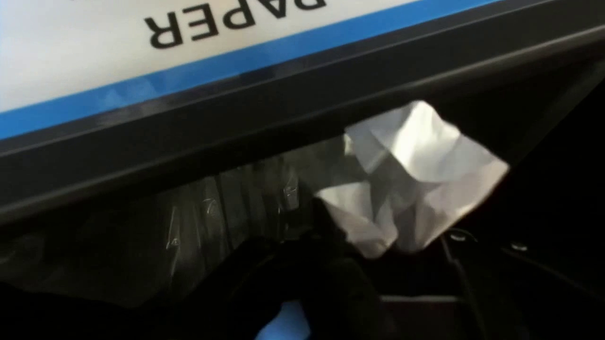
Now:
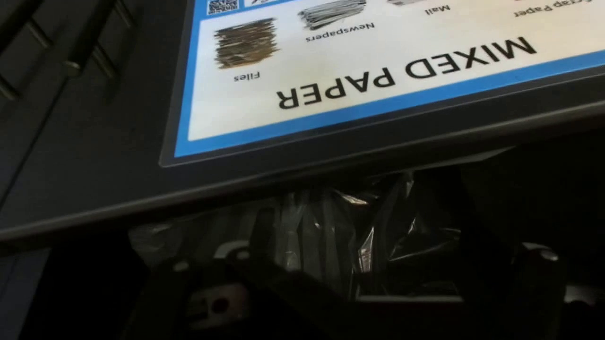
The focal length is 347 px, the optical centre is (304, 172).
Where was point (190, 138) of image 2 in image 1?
[3, 106]
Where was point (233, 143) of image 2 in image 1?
[78, 113]
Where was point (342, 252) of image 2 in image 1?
[269, 191]
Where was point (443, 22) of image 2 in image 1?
out of view
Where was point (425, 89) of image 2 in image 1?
[371, 13]
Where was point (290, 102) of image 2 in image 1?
[168, 36]
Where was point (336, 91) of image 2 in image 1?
[240, 17]
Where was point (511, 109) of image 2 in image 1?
[486, 43]
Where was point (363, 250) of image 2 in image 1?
[291, 187]
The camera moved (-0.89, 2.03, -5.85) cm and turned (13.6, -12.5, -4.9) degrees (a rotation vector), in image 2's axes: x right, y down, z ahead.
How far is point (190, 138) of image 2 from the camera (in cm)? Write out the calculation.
Same point in image 1: (3, 106)
Lens distortion: small
Without the rotation = (3, 106) rotated by (-13.6, 12.5, 4.9) degrees = (123, 174)
Parallax in x = 123 - 190 = -67 px
Pixels from centre = 123 - 304 = -181 px
Depth = (focal length * move right - pixels from centre * move ahead) / parallax = (347 * (-0.89) - (-181) * (-5.85)) / (-67) = (-308.83 - 1058.85) / (-67) = -1367.68 / (-67) = 20.4 cm
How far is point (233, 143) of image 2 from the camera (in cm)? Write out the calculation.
Same point in image 1: (78, 113)
Lens distortion: small
Without the rotation = (78, 113) rotated by (-13.6, 12.5, 4.9) degrees = (178, 184)
Parallax in x = 178 - 233 = -55 px
Pixels from centre = 178 - 304 = -126 px
Depth = (focal length * move right - pixels from centre * move ahead) / parallax = (347 * (-0.89) - (-126) * (-5.85)) / (-55) = (-308.83 - 737.1) / (-55) = -1045.93 / (-55) = 19.0 cm
